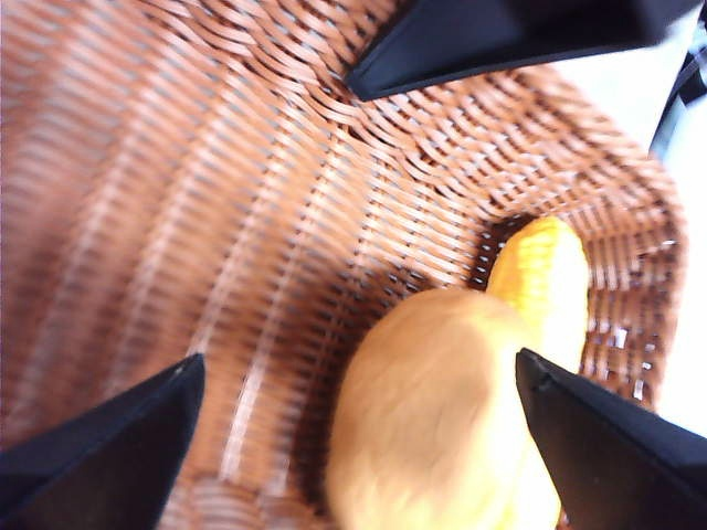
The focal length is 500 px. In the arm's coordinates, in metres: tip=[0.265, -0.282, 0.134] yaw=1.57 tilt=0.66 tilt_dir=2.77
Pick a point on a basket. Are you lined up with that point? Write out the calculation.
Basket: pixel (207, 199)
Spot straight below the gripper: (315, 376)
Gap right in the picture ≈ -0.044 m
Gap up in the picture ≈ 0.062 m
Picture right, in the arm's axes = (cos(yaw), sin(yaw)) = (cos(1.57), sin(1.57)) = (0.001, 1.000)
Picture up, in the arm's axes = (-sin(yaw), cos(yaw)) = (-1.000, 0.001)
Move = gap right · picture right + gap up · picture up = -0.044 · (0.001, 1.000) + 0.062 · (-1.000, 0.001) = (-0.062, -0.044) m
New position = tip + move = (0.265, -0.282) + (-0.062, -0.044) = (0.203, -0.326) m
Length of the move = √((-0.062)² + (-0.044)²) = 0.076 m
Lined up (within 0.02 m)? 0.076 ≥ 0.02, so no
